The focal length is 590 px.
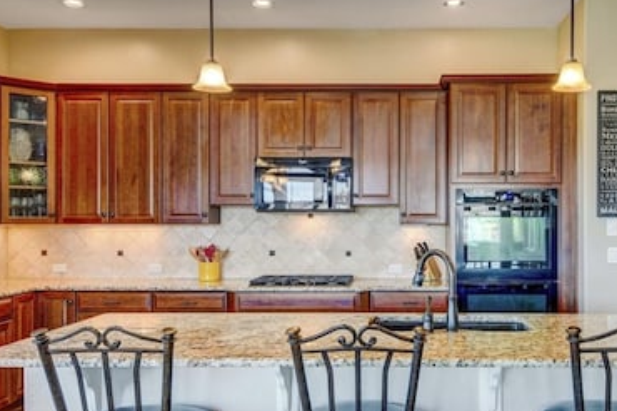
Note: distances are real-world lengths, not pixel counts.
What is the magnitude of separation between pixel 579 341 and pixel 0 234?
4842mm

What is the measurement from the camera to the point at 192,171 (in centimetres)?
485

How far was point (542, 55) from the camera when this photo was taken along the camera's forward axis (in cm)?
471

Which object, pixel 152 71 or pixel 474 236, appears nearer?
pixel 474 236

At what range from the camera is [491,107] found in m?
4.26

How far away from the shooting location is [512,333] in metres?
2.44

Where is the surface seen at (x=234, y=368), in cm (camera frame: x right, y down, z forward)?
(-30, 67, 246)

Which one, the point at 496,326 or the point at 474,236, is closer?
the point at 496,326

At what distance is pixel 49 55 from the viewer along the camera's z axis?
211 inches

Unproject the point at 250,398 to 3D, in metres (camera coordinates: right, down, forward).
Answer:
(-0.23, 0.79, 2.45)

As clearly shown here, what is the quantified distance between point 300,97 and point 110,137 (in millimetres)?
1532

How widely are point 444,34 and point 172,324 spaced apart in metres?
3.37

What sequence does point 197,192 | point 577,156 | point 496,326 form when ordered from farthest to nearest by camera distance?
point 197,192 > point 577,156 > point 496,326

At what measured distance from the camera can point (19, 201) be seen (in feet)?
16.0

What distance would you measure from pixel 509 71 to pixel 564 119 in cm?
81

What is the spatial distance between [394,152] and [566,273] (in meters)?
1.59

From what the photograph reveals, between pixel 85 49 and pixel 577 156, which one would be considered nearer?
pixel 577 156

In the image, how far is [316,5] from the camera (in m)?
4.50

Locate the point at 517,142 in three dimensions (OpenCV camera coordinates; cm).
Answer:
(156, -47, 420)

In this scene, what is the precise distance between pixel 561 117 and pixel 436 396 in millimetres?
2699

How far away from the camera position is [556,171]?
4143mm

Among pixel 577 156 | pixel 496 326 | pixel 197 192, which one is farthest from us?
pixel 197 192

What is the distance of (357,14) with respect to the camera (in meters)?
4.64
